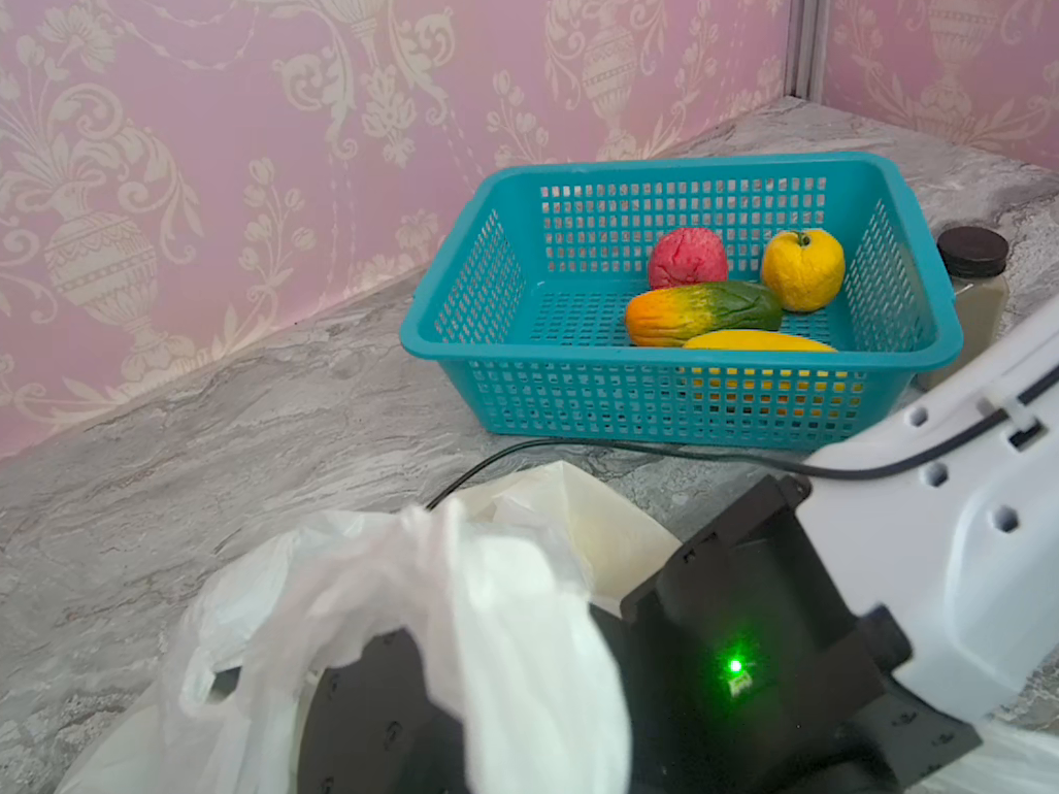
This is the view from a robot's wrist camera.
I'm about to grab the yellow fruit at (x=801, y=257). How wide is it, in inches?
Close to 2.5 inches.
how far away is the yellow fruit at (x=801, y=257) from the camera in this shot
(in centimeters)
Roughly 56.4 centimeters from the viewpoint.
